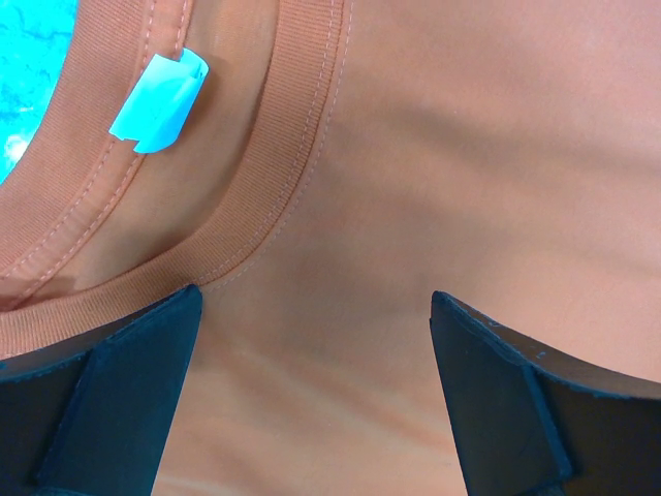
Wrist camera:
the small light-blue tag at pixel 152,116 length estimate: 1.4 inches
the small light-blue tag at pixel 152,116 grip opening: 0.6 inches
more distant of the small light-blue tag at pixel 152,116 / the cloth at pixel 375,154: the cloth
